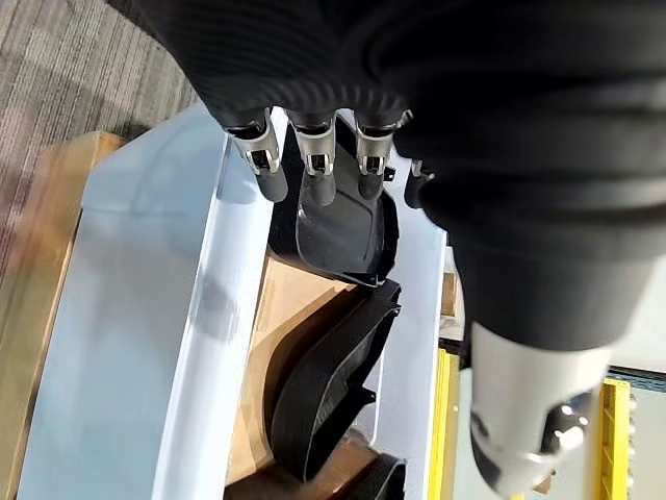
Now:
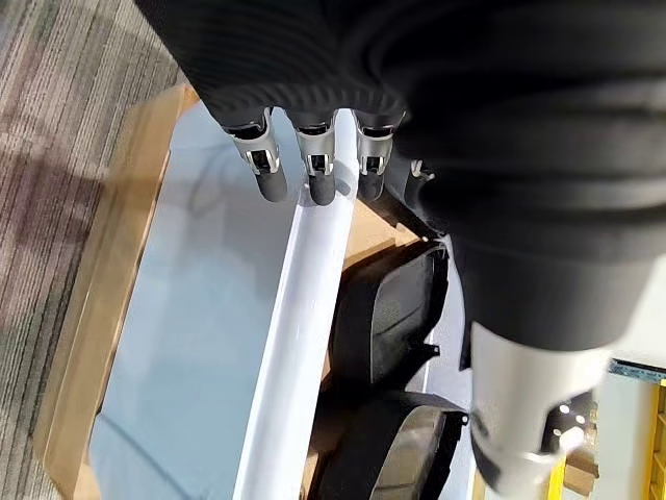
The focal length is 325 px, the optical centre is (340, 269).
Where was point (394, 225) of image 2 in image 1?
[328, 279]
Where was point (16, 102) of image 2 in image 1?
out of view
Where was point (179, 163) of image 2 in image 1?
[92, 224]
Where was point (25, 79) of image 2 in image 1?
out of view
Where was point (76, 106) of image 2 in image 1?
out of view
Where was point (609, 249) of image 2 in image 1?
on the gripper
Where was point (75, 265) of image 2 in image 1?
out of view
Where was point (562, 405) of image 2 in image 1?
on the gripper
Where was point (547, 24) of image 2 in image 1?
on the gripper
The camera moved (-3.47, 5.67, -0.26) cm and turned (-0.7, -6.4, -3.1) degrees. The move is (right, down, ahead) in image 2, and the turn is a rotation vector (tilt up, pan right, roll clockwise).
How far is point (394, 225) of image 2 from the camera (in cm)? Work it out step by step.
Match in image 1: (328, 279)
Lens distortion: small
Corrected for the turn = (328, 279) rotated by (0.7, 6.4, 3.1) degrees = (364, 275)
Parallax in y = 275 - 225 = 50 px
Pixels from centre = 275 - 269 = 6 px
Depth = (focal length * move down - pixels from centre * move ahead) / parallax = (325 * 5.67 - 6 * (-0.26)) / 50 = (1842.75 - (-1.56)) / 50 = 1844.31 / 50 = 36.9 cm
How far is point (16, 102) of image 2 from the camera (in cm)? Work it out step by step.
Match in image 1: out of view, so can't triangulate
Depth by eye: about 45.7 cm
